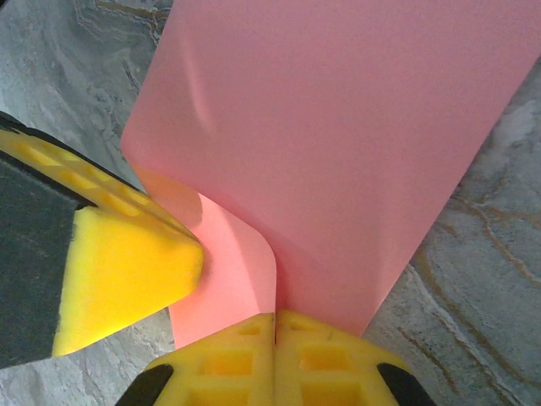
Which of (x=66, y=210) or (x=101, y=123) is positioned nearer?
(x=66, y=210)

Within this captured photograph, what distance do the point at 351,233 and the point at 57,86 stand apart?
13.8 centimetres

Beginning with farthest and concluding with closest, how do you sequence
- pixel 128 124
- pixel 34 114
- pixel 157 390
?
pixel 34 114 → pixel 128 124 → pixel 157 390

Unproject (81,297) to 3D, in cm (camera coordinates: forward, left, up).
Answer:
(7.3, 4.3, -2.1)

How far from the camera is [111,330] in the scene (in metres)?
0.080

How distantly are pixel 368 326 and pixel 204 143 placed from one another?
7.2 centimetres

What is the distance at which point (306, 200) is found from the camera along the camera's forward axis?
9.0 centimetres

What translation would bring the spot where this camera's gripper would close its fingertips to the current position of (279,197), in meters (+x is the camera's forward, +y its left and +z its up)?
(0.001, -0.001, 0.037)

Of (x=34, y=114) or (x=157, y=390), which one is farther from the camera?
(x=34, y=114)

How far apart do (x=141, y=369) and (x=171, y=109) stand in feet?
0.321

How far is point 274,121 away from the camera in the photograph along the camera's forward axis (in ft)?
0.307

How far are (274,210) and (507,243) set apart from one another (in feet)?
0.184

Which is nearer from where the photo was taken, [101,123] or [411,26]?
[411,26]

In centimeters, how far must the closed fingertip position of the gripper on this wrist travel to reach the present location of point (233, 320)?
1.5

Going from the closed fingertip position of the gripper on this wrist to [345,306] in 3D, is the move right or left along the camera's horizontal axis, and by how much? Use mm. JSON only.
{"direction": "right", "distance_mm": 18}

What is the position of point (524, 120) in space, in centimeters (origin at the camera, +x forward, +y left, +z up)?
(6.7, -5.2, 1.7)

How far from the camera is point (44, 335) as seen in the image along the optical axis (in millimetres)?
72

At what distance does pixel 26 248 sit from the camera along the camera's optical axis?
6.9cm

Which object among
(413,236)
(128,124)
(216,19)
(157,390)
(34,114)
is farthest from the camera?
(34,114)

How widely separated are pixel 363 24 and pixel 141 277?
3.32 inches

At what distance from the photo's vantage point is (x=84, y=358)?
142 millimetres

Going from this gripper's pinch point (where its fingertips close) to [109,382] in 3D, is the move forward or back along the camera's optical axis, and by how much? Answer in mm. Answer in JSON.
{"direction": "forward", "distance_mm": 42}

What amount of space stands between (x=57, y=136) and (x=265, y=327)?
0.126 m

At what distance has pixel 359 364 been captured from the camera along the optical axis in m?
0.063

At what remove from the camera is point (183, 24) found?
107mm

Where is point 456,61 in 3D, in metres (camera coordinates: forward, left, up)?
(0.072, -0.041, 0.031)

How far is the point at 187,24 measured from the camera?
106 millimetres
